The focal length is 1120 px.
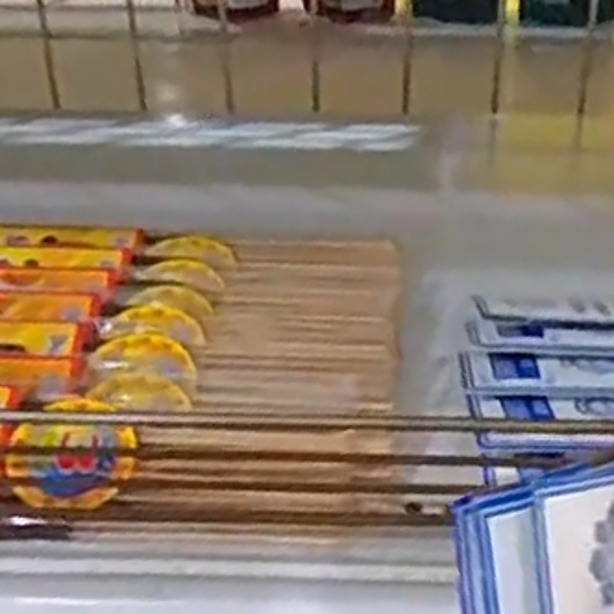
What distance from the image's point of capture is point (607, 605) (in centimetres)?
23.2

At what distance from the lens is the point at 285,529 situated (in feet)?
1.090

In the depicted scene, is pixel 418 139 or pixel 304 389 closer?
pixel 304 389

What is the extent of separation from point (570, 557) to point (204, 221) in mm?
328

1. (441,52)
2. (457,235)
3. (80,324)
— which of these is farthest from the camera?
(441,52)

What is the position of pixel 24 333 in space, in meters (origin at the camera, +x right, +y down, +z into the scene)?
(-0.097, 0.010, 0.393)

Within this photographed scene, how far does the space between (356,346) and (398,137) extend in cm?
24.4

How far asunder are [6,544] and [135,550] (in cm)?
4.0

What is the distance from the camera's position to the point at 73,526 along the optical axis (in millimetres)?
338

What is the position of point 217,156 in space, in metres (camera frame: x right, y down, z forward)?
(-0.045, -0.076, 0.588)

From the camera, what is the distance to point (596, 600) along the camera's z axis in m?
0.229

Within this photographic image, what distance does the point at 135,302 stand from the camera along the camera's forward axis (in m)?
0.416

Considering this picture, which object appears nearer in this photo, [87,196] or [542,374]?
[542,374]

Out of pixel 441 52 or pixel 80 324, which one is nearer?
pixel 80 324

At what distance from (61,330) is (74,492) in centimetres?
7.5

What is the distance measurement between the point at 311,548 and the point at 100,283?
5.78 inches

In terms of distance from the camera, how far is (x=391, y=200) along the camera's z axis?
53.2 centimetres

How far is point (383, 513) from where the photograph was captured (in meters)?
0.331

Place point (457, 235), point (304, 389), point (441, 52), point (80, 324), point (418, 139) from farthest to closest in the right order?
point (441, 52)
point (418, 139)
point (457, 235)
point (80, 324)
point (304, 389)

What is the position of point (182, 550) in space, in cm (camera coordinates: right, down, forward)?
(-3.7, 7.3, 33.3)

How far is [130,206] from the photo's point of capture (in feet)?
1.795

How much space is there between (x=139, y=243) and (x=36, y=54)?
244mm

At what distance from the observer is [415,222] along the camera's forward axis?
51.4 centimetres
